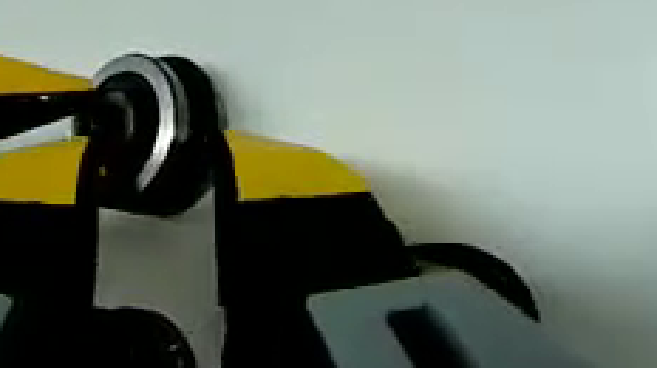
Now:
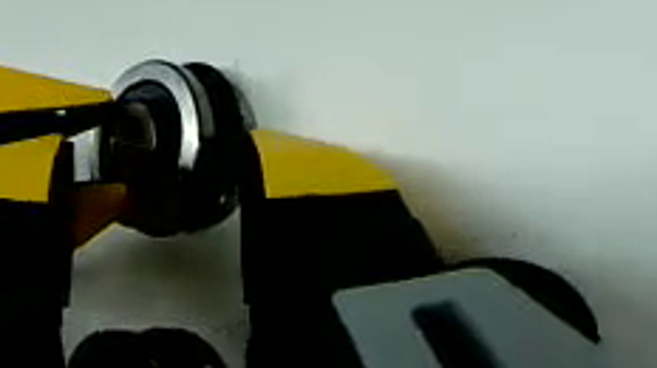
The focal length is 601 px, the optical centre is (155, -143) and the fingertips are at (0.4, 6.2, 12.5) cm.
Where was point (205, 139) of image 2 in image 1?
[180, 132]
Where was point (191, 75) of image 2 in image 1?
[169, 68]
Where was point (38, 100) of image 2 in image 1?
[23, 85]
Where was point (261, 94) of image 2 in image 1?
[237, 91]
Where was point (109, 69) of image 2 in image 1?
[91, 60]
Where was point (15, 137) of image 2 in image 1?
[13, 125]
